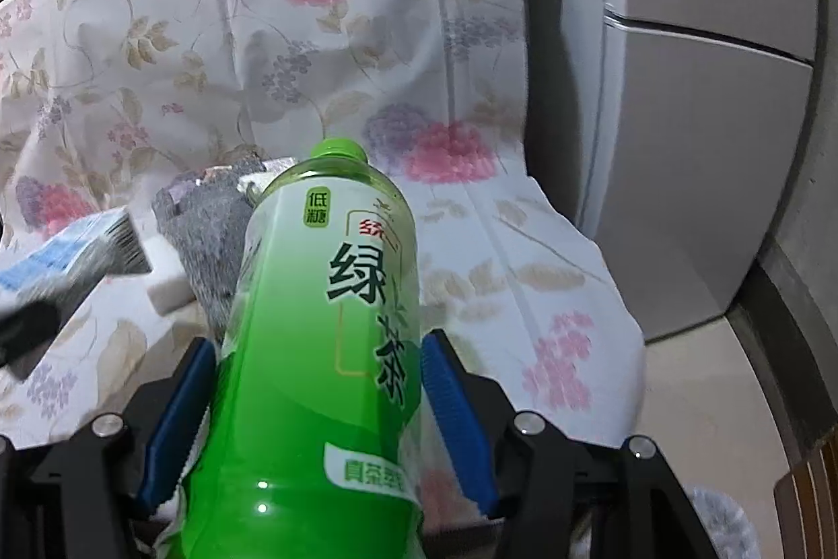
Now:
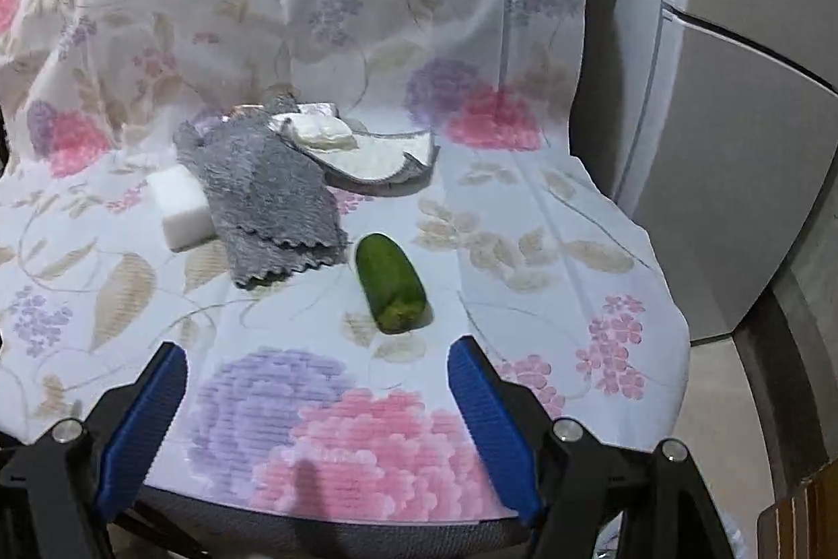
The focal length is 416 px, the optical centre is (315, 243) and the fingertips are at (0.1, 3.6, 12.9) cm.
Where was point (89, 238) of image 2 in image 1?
[85, 307]
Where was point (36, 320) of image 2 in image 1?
[46, 385]
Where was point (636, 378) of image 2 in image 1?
[583, 391]
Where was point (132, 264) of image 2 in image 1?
[126, 330]
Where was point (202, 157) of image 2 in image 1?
[177, 228]
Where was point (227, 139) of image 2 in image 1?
[199, 206]
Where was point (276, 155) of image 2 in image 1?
[242, 219]
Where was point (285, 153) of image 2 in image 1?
[250, 216]
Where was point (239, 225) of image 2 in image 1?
[214, 289]
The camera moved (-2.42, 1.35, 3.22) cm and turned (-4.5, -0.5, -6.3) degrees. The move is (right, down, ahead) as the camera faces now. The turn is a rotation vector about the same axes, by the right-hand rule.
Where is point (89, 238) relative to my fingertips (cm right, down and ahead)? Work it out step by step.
Same point in image 1: (85, 307)
Lens distortion: too large to triangulate
Estimated depth ~ 31.1 cm
Right of the camera ~ -18.9 cm
Down from the camera ~ -0.4 cm
Offset = (right, down, depth) - fingertips = (-18.9, -0.4, 31.1) - (0.1, 3.6, 12.9) = (-19.0, -4.0, 18.2) cm
Between the fingers? no
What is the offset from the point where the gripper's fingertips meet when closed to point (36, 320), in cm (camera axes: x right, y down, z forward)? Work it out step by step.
Same point in image 1: (46, 385)
Lens distortion: too large to triangulate
Estimated depth ~ 24.5 cm
Right of the camera ~ -20.0 cm
Down from the camera ~ 5.5 cm
Offset = (right, down, depth) - fingertips = (-20.0, 5.5, 24.5) - (0.1, 3.6, 12.9) = (-20.1, 1.9, 11.6) cm
Between the fingers? no
